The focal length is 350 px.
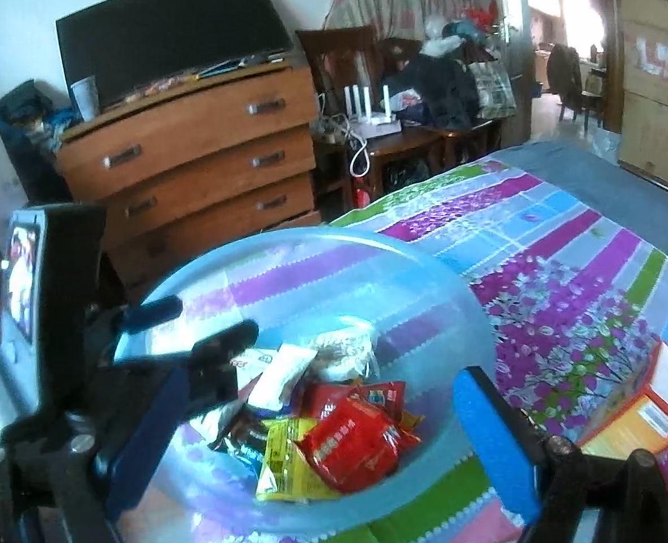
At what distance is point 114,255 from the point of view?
97.4cm

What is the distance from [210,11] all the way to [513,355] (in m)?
1.43

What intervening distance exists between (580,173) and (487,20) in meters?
1.44

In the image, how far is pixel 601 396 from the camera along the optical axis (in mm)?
323

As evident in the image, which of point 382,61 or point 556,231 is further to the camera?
point 382,61

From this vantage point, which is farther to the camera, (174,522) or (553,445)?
(174,522)

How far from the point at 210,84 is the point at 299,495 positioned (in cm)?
103.6

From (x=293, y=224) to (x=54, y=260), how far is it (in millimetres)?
1240

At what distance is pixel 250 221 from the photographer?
1224 millimetres

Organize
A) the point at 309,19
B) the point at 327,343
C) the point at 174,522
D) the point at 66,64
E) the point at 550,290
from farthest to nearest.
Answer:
the point at 309,19, the point at 66,64, the point at 550,290, the point at 327,343, the point at 174,522

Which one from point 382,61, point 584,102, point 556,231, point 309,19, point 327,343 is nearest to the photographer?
point 327,343

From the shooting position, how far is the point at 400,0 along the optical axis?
1475mm

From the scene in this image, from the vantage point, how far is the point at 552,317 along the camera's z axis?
1.431ft

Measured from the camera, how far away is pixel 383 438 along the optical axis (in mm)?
266

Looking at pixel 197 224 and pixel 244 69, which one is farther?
pixel 197 224

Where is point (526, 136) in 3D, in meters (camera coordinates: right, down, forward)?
(1.609, -1.124, 2.429)

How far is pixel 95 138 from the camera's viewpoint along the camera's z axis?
0.71 m

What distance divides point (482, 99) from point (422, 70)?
1.203 ft

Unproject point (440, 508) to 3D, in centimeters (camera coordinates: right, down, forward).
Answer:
(10.1, 21.5, 25.5)

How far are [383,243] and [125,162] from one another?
0.77 metres

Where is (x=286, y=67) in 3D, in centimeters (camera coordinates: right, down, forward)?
(-14.3, -65.7, 98.2)

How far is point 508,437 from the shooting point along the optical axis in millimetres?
81

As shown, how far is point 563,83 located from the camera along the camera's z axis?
2865 millimetres
